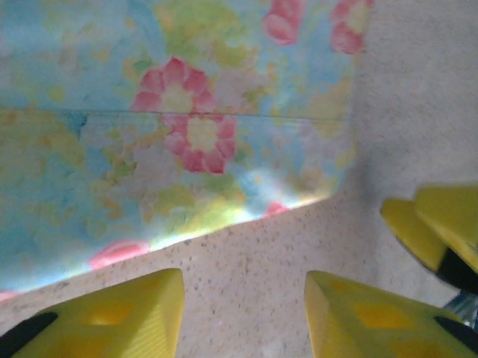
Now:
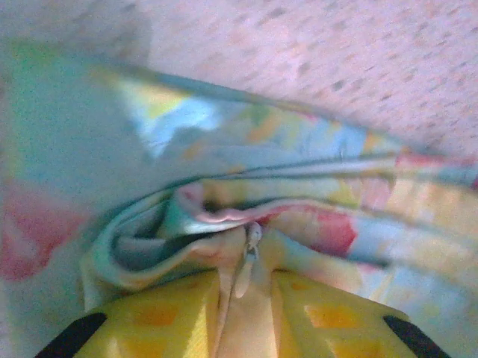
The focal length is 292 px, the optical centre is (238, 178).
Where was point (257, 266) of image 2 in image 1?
out of view
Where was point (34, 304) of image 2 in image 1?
out of view
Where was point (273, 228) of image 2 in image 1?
out of view
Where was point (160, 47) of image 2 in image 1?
out of view
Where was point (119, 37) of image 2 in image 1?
out of view
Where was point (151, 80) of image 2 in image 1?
out of view
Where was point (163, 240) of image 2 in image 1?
out of view
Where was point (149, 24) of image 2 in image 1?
out of view
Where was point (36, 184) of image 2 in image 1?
out of view
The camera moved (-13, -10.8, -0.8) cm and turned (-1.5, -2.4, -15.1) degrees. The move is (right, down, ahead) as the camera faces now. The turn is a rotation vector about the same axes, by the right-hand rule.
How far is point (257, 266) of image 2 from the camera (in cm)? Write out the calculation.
In image 1: out of view, so can't triangulate
Depth by eye ≈ 9.5 cm
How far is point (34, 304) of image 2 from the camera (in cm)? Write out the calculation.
In image 1: out of view, so can't triangulate
Depth by eye ≈ 7.6 cm
